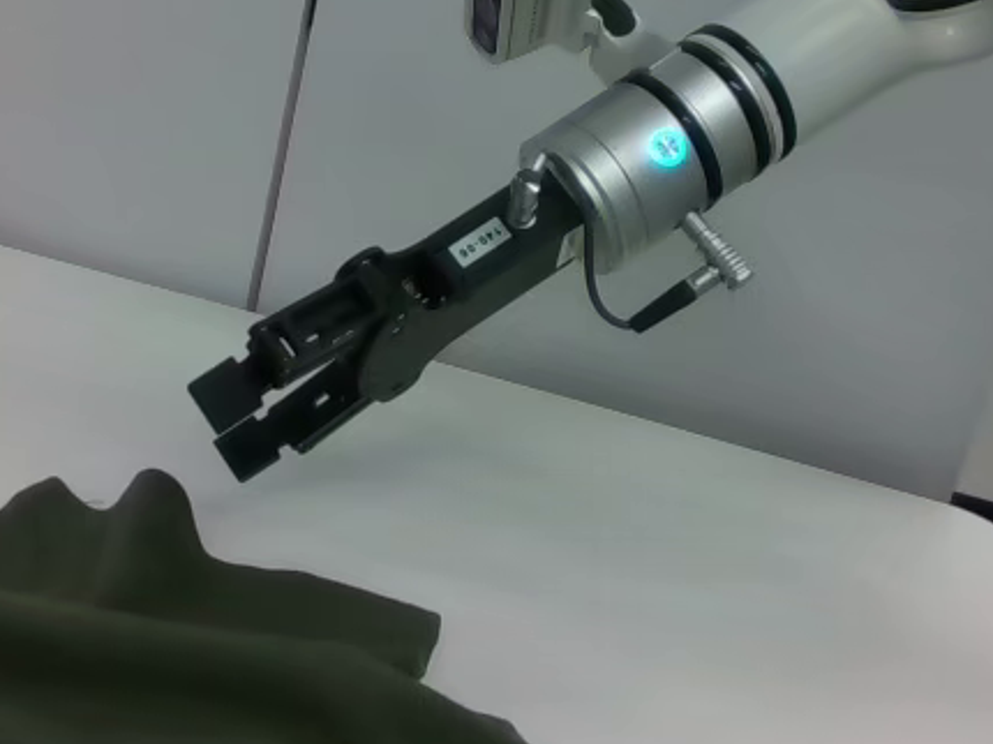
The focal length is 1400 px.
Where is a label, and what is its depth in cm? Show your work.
Pixel: (490, 234)
Opposite edges: (455, 259), (504, 225)
Span in the image = √((504 − 455)² + (259 − 225)²) = 60 px
True span ≈ 2.3 cm
Distance from the camera = focal length × true span / span in the image = 1400 × 2.3 / 60 = 53.7 cm
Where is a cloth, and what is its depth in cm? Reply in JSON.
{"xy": [54, 650], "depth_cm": 39.0}
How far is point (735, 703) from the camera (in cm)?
48.0
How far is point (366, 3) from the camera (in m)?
0.743
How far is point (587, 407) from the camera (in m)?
0.737
